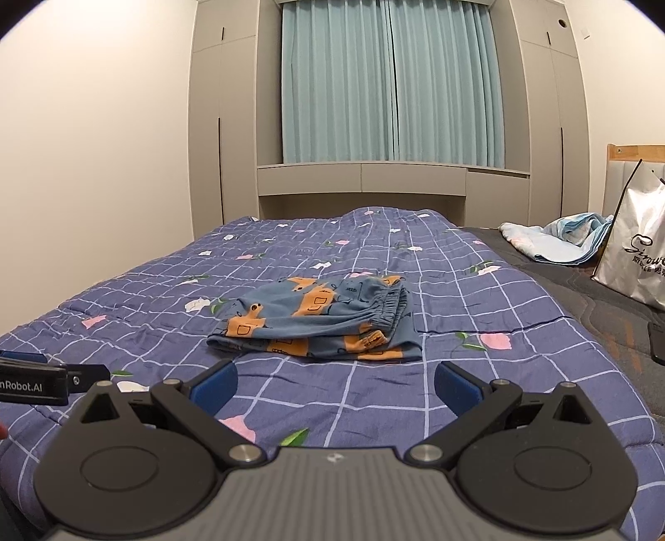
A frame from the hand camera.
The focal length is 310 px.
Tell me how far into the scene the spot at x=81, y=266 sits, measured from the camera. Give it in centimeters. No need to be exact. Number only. 114
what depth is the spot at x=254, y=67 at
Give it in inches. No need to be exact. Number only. 66
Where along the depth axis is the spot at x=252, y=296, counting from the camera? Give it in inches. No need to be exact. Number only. 16
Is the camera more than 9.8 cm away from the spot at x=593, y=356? yep
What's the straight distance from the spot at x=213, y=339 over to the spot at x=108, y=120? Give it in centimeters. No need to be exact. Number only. 168
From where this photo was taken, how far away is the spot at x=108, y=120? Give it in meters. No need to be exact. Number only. 1.14
